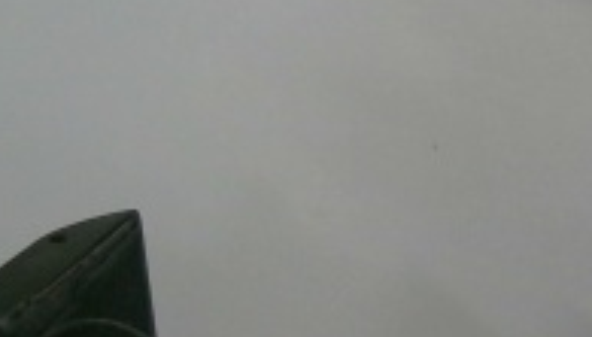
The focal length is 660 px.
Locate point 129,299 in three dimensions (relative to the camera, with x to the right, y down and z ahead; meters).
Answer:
(-0.020, 0.017, 0.087)

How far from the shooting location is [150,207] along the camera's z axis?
0.533 feet

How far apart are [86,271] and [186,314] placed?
2.72 inches

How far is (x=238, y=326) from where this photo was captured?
141 mm

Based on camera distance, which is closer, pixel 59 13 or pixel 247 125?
pixel 247 125

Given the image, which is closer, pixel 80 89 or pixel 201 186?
pixel 201 186

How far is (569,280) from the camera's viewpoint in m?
0.128

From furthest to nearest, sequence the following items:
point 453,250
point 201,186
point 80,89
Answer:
point 80,89, point 201,186, point 453,250

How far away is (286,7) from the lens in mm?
187

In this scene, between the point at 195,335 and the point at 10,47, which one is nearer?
the point at 195,335

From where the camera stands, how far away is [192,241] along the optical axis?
155mm

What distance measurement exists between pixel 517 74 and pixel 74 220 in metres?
0.112

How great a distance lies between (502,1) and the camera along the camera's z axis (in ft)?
0.561

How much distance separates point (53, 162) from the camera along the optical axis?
0.177 m

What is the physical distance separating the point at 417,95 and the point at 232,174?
0.049 metres

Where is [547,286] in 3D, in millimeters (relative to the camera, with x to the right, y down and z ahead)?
(52, 24, 129)

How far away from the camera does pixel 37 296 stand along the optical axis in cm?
7.3

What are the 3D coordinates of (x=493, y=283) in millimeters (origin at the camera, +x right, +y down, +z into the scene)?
(41, 24, 132)

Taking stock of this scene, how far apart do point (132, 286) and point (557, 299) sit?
8.4 cm

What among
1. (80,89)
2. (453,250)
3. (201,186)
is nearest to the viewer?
(453,250)

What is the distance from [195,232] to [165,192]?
0.55 inches

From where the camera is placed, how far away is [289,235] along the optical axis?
0.150 metres

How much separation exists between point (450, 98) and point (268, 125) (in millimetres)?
45
